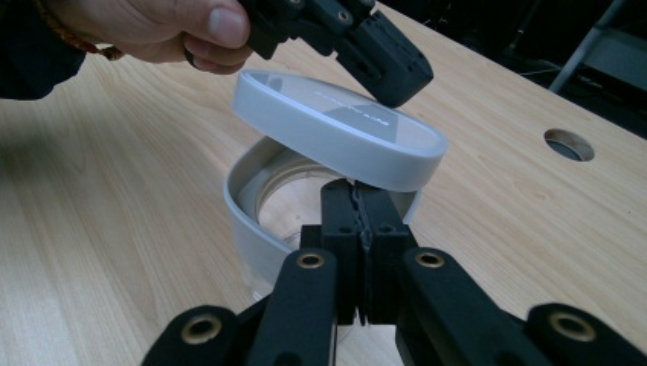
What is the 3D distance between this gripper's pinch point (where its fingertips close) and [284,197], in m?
0.149

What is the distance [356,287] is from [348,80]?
33.3cm

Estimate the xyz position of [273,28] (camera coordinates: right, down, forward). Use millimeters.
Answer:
(-21, -65, 139)

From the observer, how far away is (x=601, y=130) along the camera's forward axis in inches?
14.37

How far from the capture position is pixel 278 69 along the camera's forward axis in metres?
0.378

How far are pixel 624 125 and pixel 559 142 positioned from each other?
1.606 metres

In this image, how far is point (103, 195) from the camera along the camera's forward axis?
0.245 metres

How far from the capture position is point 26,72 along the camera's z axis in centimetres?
19.7

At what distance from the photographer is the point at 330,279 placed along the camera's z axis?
64 millimetres

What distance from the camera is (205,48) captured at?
0.182 meters

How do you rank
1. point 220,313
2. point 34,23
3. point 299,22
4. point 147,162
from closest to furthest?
point 220,313, point 299,22, point 34,23, point 147,162

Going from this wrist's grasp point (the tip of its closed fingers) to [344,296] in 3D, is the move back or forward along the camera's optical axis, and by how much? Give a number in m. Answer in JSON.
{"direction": "back", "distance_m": 0.034}

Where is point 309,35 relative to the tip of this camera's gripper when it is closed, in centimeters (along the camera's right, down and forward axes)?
(-1.5, -6.9, 2.8)

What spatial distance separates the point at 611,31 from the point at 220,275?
5.709 feet

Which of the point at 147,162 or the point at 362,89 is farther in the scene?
the point at 362,89

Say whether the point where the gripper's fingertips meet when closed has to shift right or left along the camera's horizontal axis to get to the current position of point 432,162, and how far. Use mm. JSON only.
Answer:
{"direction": "right", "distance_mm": 25}

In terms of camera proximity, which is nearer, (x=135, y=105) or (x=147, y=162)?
(x=147, y=162)

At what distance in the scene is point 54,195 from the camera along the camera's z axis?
24.1 cm

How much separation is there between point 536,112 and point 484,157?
12.3 cm

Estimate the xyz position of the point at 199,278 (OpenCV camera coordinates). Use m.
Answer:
(-0.079, 0.061, 0.212)

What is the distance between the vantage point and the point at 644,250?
0.855 ft

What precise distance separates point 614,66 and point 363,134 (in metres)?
1.763

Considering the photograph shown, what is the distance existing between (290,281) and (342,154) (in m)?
0.042

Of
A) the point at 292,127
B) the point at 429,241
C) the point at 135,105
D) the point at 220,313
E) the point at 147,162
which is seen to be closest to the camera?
the point at 220,313

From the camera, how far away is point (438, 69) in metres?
0.416

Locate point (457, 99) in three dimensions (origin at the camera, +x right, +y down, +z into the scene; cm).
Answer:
(15.2, -9.4, 37.6)

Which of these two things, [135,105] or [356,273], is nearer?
[356,273]
